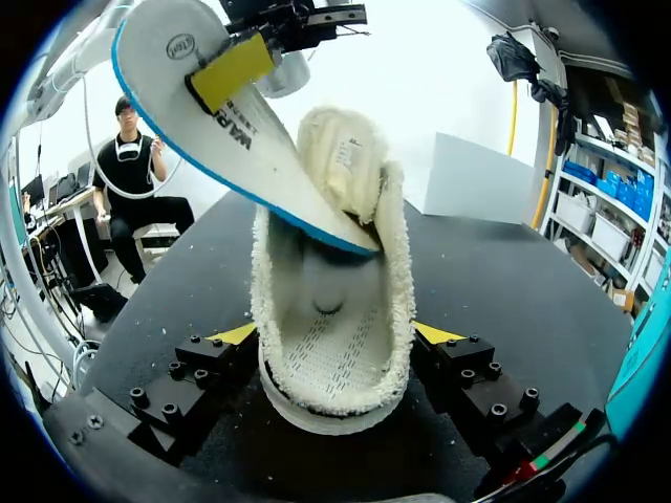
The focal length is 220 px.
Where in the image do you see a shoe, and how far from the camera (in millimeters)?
[336, 368], 91 millimeters

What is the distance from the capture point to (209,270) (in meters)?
0.18

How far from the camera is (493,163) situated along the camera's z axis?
306mm

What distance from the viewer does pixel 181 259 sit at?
7.46 inches

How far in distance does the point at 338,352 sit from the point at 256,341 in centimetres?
4.0

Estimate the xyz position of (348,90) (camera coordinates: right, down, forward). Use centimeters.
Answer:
(7.5, -104.3, 118.9)

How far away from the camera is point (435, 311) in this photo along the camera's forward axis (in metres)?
0.15

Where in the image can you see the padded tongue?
(346, 158)

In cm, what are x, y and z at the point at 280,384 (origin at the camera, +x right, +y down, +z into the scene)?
(-2.2, 5.2, 7.2)

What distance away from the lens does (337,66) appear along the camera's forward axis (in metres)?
1.09

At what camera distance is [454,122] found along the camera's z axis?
1222mm

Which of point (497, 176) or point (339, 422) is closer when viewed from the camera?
point (339, 422)

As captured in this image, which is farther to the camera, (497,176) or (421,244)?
(497,176)

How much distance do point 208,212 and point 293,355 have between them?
0.30 metres

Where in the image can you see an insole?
(210, 116)

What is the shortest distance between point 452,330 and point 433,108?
62.78 inches

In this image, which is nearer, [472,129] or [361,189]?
[361,189]

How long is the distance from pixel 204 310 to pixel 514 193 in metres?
0.53

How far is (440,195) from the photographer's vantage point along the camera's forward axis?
33.6 centimetres

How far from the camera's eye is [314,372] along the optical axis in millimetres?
87
